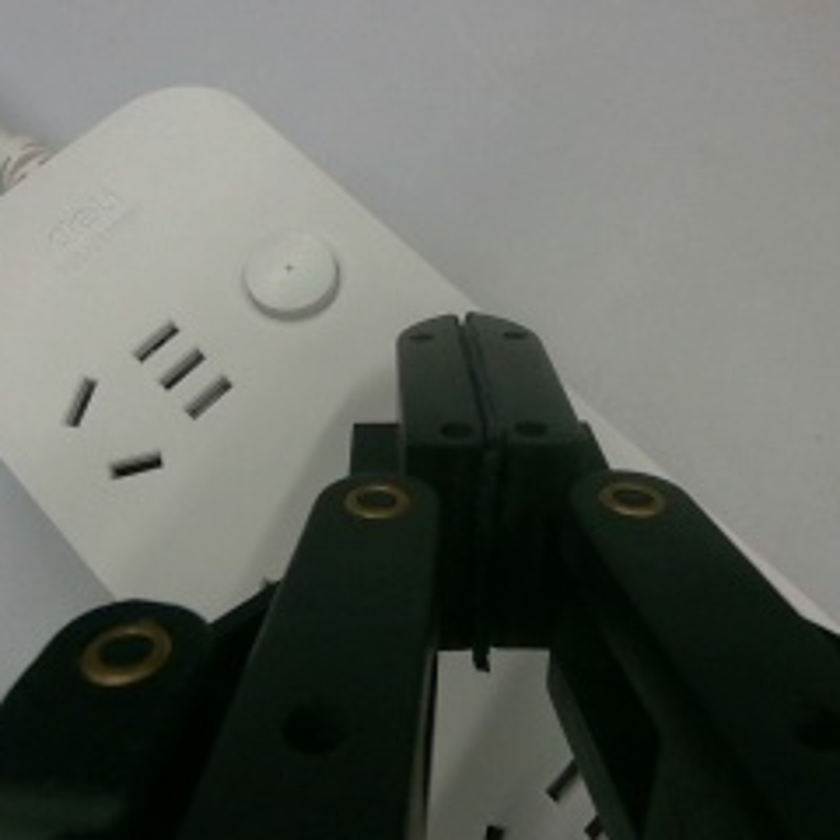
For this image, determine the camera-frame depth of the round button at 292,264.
Estimated at 11.8cm.
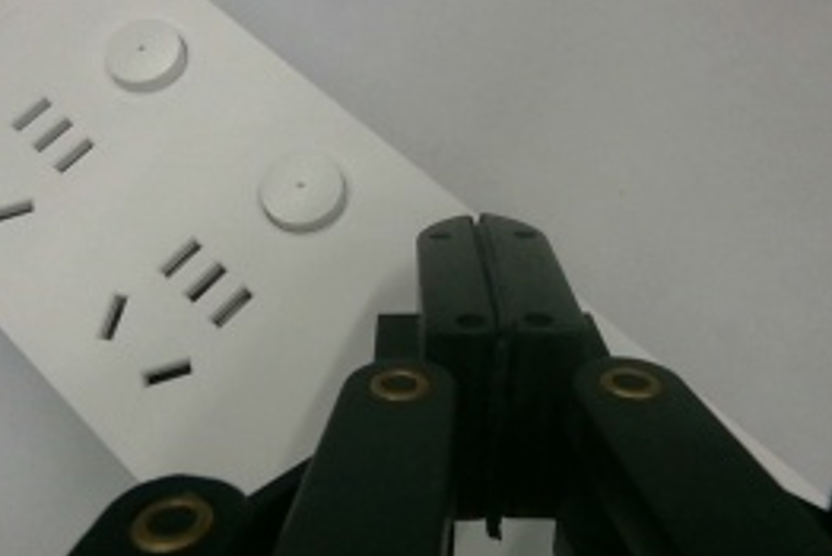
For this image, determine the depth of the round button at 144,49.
Estimated at 12.7cm.
